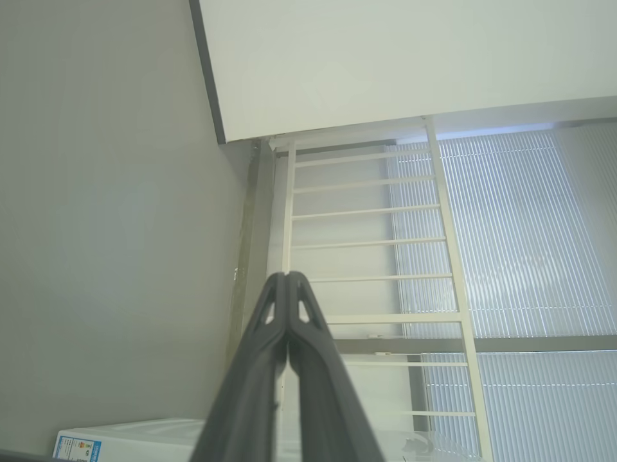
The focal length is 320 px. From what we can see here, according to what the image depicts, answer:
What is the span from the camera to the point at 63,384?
620 mm

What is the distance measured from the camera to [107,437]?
0.56 m

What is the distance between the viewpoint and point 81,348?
0.67 m

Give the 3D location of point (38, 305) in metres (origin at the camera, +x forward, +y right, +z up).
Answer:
(0.591, -0.539, -0.149)

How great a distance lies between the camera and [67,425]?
611 millimetres

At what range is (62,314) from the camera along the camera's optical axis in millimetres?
635

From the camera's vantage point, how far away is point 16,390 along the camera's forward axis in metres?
0.53

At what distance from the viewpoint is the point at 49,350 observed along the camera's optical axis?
0.60 m

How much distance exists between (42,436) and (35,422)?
0.04 meters

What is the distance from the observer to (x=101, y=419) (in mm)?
688

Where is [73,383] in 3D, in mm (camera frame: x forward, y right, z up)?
(641, -503, -328)

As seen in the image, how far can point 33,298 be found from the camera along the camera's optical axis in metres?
0.58

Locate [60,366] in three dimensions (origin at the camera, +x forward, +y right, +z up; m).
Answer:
(0.618, -0.516, -0.284)
